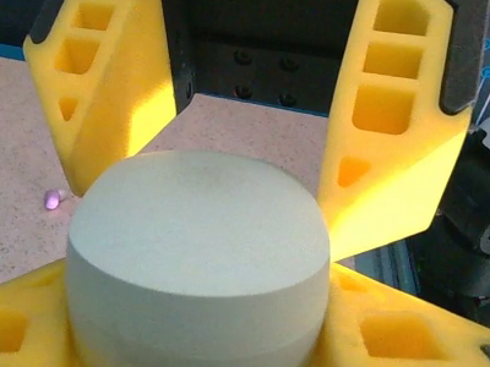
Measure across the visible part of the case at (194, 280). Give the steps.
Real size: about 3.6 cm
Edges: (65, 280), (328, 280)
Size in the image = 328 - 65 = 263 px
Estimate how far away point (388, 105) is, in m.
0.095
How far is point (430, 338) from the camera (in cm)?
6.4
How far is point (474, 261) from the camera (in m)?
0.395
